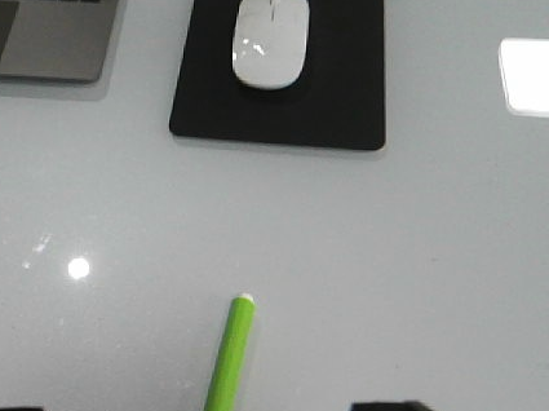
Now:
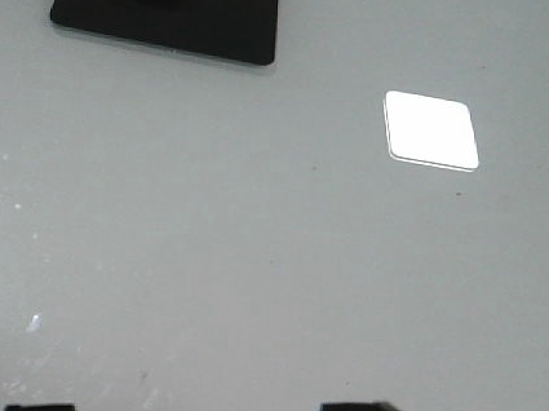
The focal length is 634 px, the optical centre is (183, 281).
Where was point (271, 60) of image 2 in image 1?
[382, 143]
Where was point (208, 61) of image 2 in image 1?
[320, 153]
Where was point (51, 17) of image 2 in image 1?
[170, 128]
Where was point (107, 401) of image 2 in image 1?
out of view
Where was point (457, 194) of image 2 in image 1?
out of view
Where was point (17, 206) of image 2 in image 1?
[159, 328]
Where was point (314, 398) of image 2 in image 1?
out of view
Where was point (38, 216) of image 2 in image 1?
[177, 336]
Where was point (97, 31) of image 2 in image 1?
[213, 137]
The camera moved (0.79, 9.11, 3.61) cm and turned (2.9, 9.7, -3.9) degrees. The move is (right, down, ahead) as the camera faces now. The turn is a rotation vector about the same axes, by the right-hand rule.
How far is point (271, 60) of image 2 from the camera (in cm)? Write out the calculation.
In image 1: (382, 143)
Lens distortion: small
Without the rotation = (382, 143) rotated by (-2.9, -9.7, 3.9) degrees = (275, 190)
Disparity in y = 190 - 60 = 130 px
Pixels from centre = 190 - 281 = -91 px
Depth = (focal length × move down - pixels from centre × move ahead) / disparity = (634 × 9.11 - (-91) × 3.61) / 130 = (5775.74 - (-328.51)) / 130 = 6104.25 / 130 = 47.0 cm
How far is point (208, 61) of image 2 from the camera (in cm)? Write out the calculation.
In image 1: (320, 153)
Lens distortion: small
Without the rotation = (320, 153) rotated by (-2.9, -9.7, 3.9) degrees = (217, 194)
Disparity in y = 194 - 61 = 133 px
Pixels from centre = 194 - 281 = -87 px
Depth = (focal length × move down - pixels from centre × move ahead) / disparity = (634 × 9.11 - (-87) × 3.61) / 133 = (5775.74 - (-314.07)) / 133 = 6089.81 / 133 = 45.8 cm
